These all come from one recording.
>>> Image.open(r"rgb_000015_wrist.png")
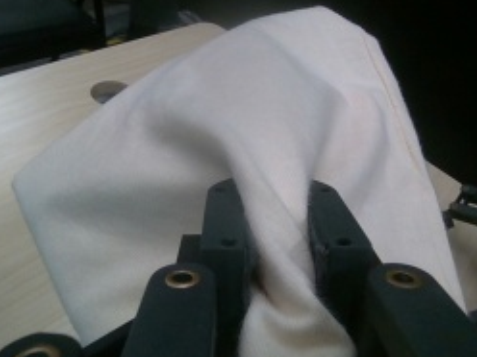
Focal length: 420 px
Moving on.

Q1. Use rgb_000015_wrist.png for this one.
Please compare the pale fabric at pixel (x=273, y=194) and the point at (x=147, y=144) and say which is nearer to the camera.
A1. pale fabric at pixel (x=273, y=194)

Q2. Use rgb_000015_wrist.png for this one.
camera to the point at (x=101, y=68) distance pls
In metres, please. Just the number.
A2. 0.512

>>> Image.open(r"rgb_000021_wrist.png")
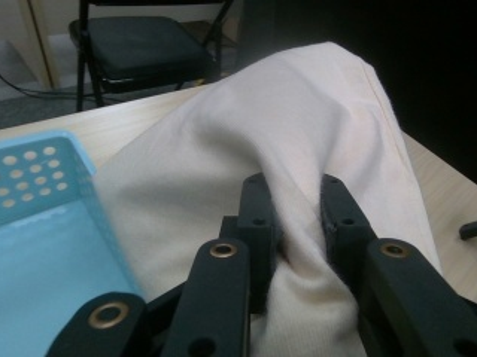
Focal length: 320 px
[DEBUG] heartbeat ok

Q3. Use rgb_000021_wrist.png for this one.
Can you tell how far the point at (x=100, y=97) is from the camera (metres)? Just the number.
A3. 1.007

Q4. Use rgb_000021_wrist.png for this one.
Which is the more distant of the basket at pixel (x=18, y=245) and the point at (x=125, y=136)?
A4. point at (x=125, y=136)

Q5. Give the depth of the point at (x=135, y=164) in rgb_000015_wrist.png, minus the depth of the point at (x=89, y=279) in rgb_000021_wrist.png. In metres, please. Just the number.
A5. -0.145

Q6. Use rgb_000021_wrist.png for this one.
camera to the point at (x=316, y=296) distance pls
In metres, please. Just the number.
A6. 0.074

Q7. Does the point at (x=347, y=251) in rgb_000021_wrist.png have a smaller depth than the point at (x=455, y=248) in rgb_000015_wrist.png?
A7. Yep.

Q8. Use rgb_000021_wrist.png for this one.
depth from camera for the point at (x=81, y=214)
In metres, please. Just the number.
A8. 0.340

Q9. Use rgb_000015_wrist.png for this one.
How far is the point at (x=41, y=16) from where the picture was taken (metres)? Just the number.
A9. 1.002

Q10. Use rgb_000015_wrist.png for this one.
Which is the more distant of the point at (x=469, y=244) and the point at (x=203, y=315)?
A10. point at (x=469, y=244)

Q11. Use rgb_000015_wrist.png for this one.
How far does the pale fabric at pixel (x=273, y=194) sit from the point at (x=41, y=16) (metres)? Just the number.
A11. 1.101

